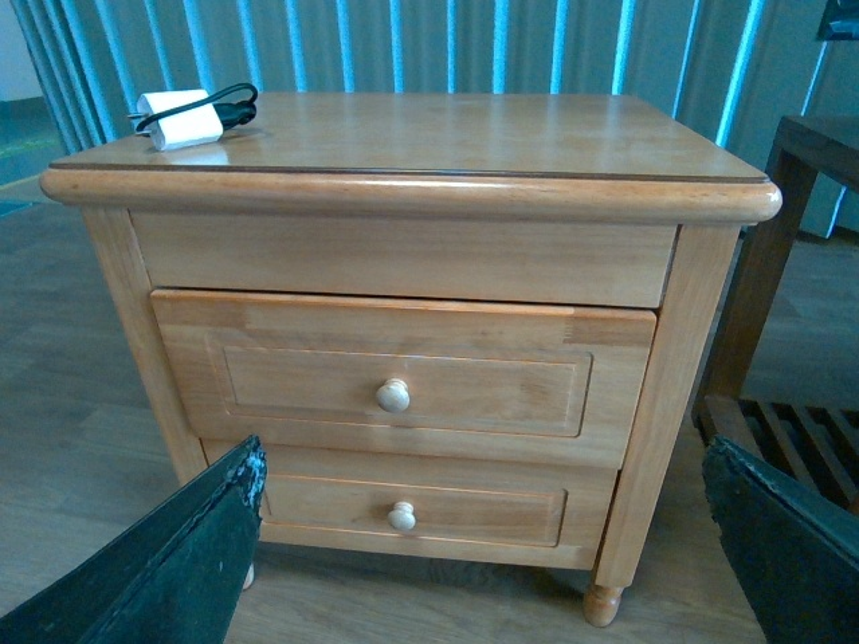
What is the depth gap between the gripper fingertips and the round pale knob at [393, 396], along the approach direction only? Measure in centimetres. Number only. 24.8
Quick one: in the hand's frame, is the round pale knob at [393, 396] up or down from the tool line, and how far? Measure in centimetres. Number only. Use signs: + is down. 17.7
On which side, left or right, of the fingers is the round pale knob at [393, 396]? left
